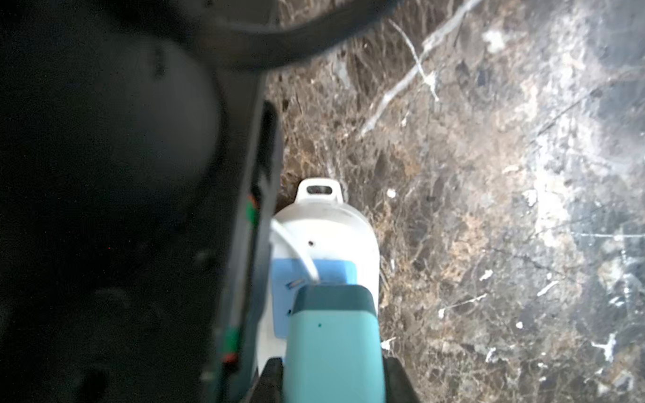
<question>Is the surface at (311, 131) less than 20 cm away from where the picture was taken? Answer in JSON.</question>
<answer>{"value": true}</answer>
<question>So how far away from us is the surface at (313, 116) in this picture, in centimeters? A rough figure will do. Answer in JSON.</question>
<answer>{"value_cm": 14}</answer>
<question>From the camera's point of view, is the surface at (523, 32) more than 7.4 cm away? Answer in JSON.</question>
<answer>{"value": true}</answer>
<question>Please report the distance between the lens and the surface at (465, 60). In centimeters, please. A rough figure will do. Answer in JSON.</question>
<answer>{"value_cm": 12}</answer>
